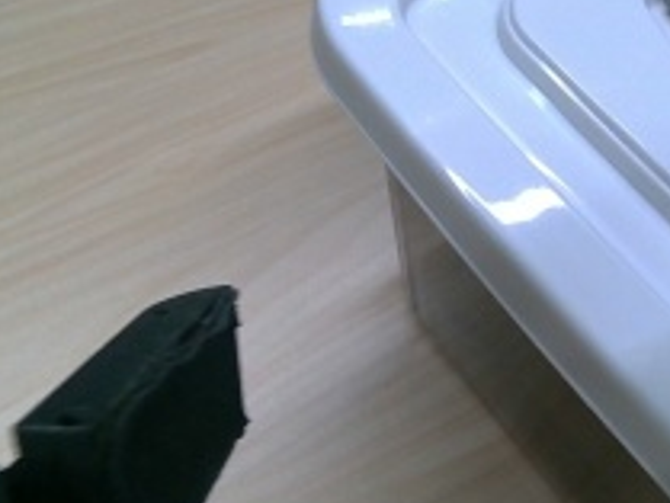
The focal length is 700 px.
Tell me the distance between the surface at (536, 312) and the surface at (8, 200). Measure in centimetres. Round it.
Just about 25 cm.
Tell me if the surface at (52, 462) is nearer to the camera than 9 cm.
Yes
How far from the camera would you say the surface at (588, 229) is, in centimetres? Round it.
It's roughly 13 cm from the lens.
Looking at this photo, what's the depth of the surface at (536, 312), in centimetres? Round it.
Around 13 cm.
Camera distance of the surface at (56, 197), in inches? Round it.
I'd say 12 in.
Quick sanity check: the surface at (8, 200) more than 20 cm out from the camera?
Yes
